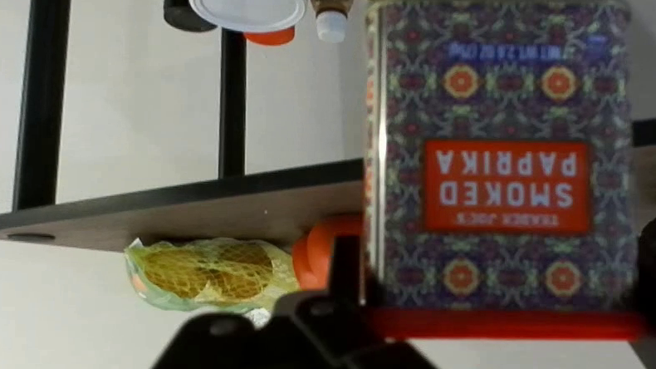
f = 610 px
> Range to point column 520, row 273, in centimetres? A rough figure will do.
13 centimetres
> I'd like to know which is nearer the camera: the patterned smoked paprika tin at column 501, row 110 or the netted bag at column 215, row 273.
the patterned smoked paprika tin
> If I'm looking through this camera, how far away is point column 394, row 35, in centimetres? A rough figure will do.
14 centimetres
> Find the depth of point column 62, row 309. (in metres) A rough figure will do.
1.04 metres
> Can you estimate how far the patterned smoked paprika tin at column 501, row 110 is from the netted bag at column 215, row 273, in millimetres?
398 millimetres
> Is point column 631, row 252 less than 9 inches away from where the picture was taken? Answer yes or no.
yes
